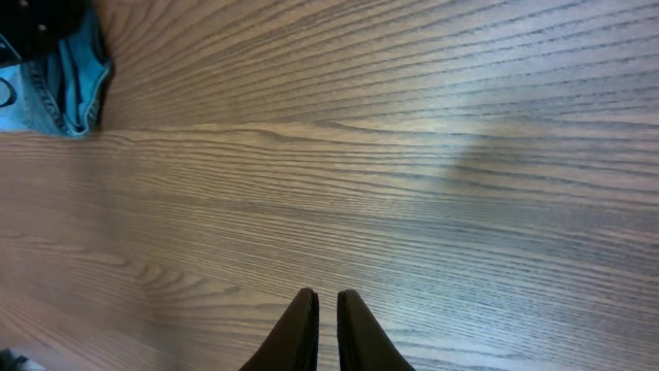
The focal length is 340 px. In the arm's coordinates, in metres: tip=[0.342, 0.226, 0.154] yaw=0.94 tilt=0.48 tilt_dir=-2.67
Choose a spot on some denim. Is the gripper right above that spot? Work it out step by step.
Denim: pixel (51, 87)
Spot straight below the gripper: (423, 188)
Offset right in the image ≈ -0.406 m
Offset up in the image ≈ 0.078 m
Image right, in the arm's axes = (cos(yaw), sin(yaw)) = (cos(0.94), sin(0.94)) = (0.590, 0.808)
Image up, in the arm's axes = (-sin(yaw), cos(yaw)) = (-0.808, 0.590)
Move = offset right * image right + offset up * image up = -0.406 * (0.590, 0.808) + 0.078 * (-0.808, 0.590) = (-0.303, -0.282) m
New position = tip + move = (0.342, 0.226) + (-0.303, -0.282) = (0.039, -0.056) m
Distance to move = sqrt((-0.303)^2 + (-0.282)^2) = 0.414 m
Lined up (within 0.02 m)? 0.414 >= 0.02, so no
